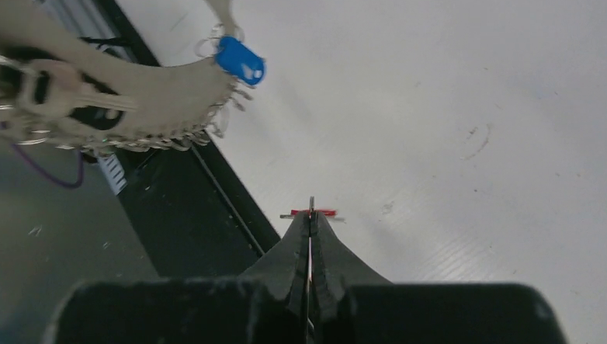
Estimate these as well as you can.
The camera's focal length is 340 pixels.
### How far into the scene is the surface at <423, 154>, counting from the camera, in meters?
0.352 m

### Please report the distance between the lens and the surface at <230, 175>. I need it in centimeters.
42.4 cm

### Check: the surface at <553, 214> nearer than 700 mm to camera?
Yes

